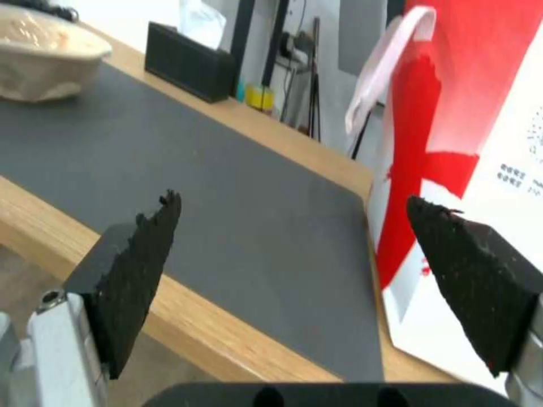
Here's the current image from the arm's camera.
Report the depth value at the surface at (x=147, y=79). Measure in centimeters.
70.4 centimetres
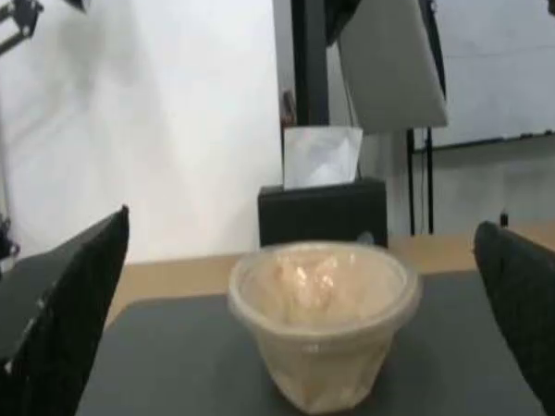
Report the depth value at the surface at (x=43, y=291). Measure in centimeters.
8.7 centimetres
